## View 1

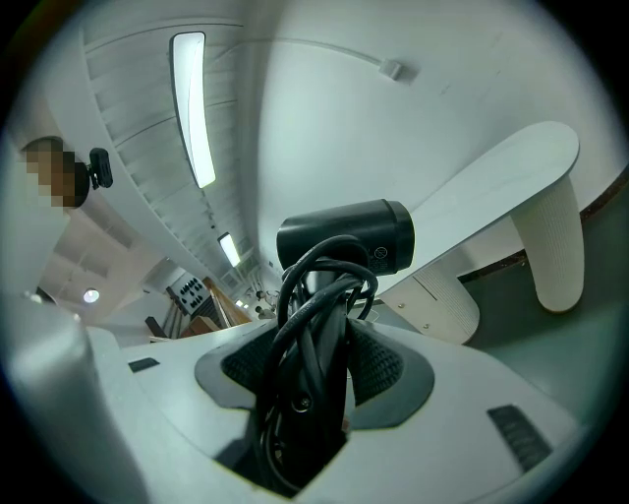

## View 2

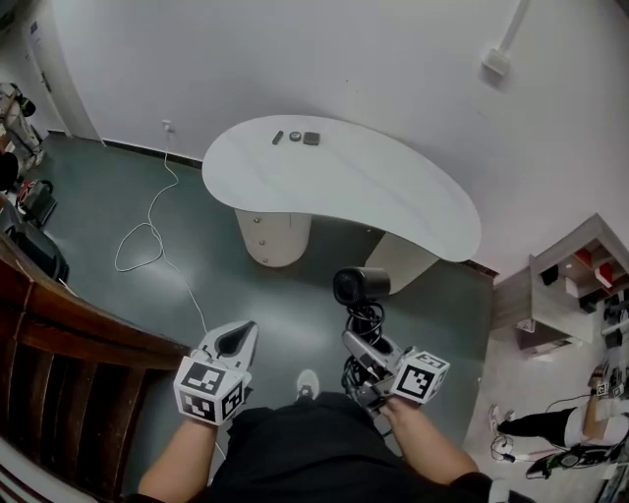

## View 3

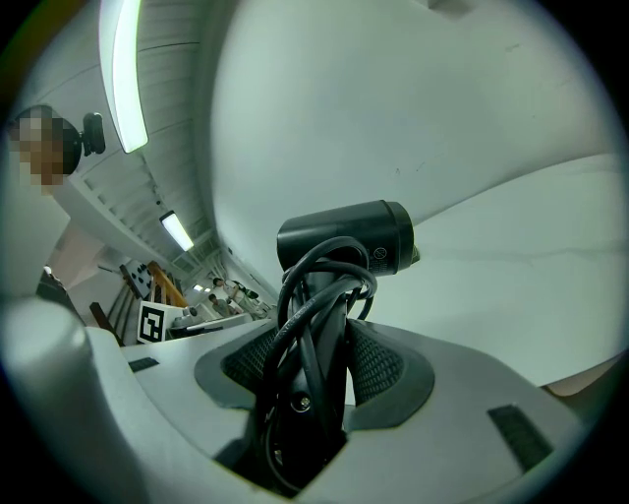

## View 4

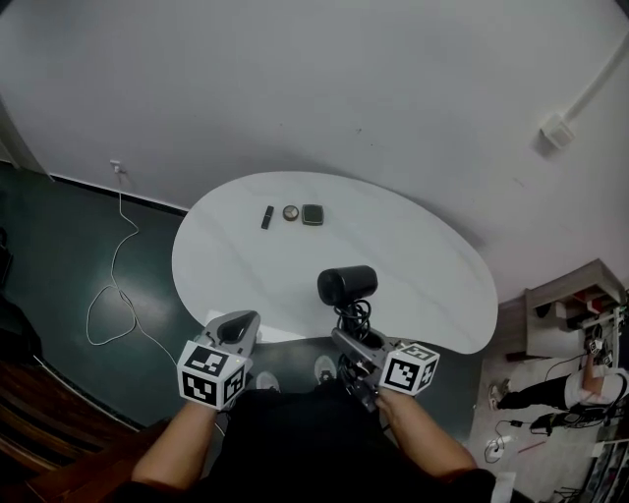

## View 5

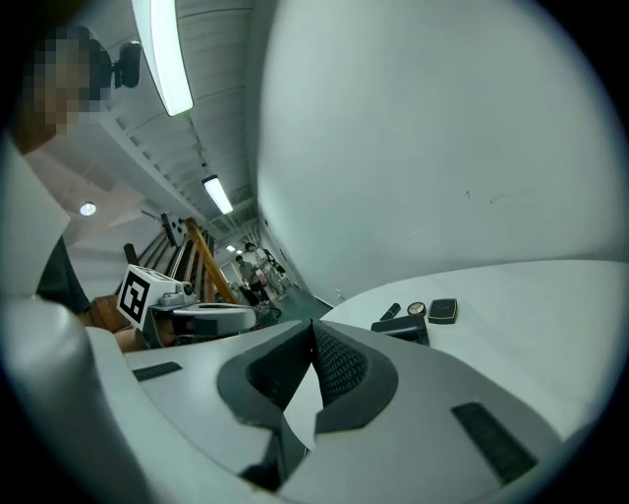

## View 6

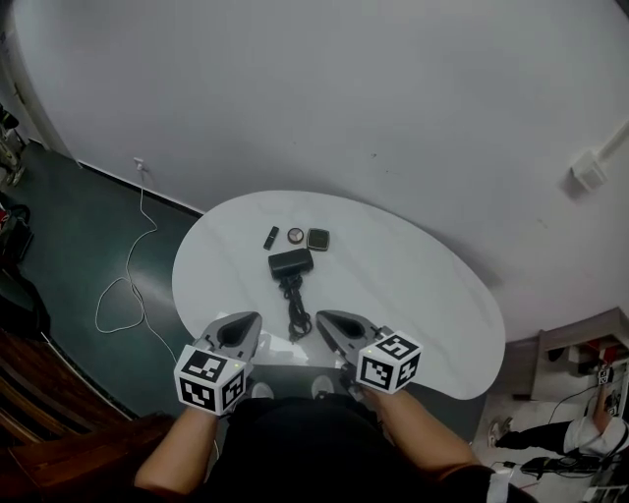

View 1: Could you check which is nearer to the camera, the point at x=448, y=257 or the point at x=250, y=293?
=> the point at x=448, y=257
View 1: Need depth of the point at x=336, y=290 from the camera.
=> Approximately 0.094 metres.
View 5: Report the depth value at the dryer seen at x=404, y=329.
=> The dryer seen at x=404, y=329 sits about 0.250 metres away.
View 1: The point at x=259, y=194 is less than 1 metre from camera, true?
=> No
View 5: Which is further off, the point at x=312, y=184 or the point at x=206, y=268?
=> That would be the point at x=206, y=268.
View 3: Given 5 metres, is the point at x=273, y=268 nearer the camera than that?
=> Yes
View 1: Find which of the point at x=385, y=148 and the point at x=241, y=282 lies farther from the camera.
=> It's the point at x=241, y=282.
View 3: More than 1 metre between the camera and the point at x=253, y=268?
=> Yes
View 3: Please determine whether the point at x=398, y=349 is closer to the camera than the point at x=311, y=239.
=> Yes
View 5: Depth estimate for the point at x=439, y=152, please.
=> Somewhere near 0.277 metres.
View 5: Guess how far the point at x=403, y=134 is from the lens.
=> Its depth is about 0.329 metres.
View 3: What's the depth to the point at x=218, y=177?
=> Its depth is about 1.245 metres.
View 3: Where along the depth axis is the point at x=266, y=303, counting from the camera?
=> I'd say 3.677 metres.
